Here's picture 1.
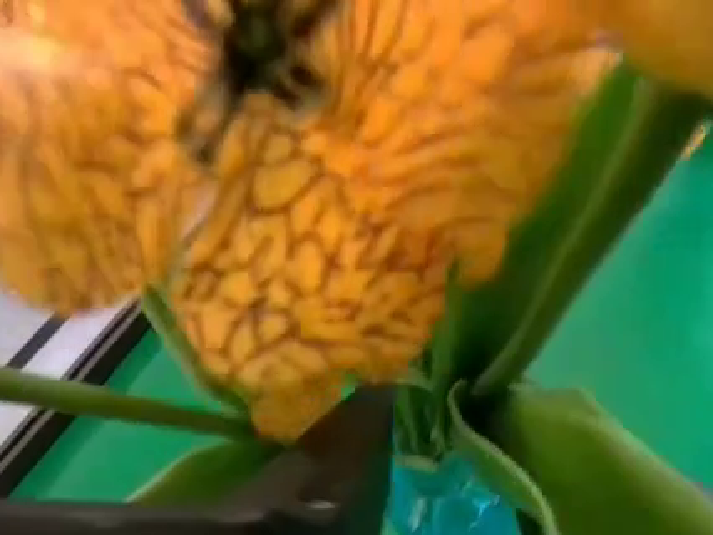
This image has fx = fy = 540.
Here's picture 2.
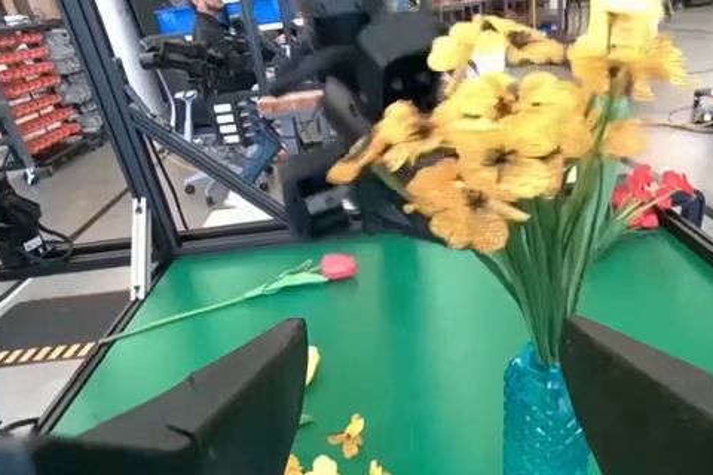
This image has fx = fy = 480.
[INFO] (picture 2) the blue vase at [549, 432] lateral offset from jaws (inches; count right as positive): 3.4
